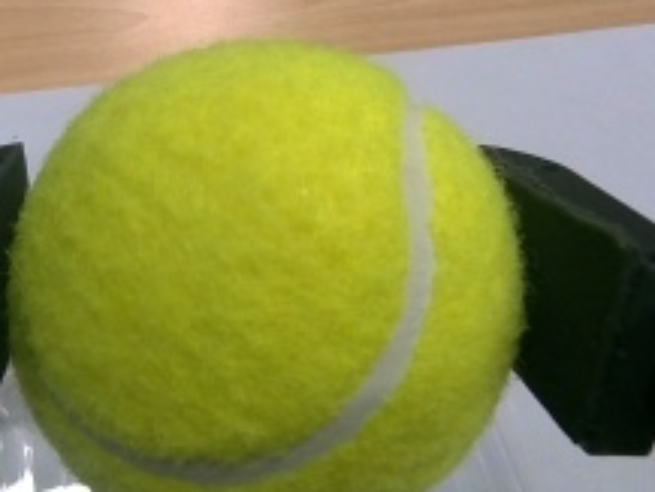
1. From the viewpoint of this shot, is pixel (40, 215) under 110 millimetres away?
yes
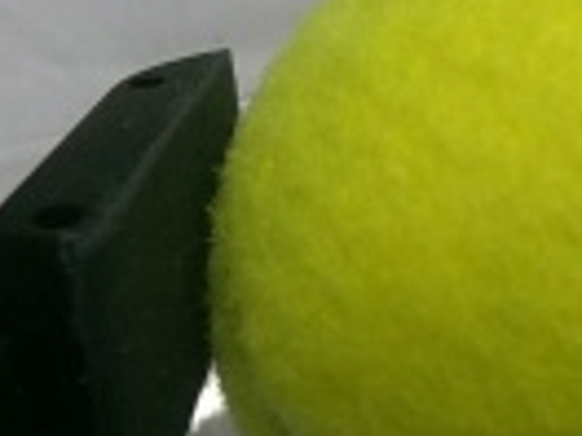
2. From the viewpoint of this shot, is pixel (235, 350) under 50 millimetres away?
no
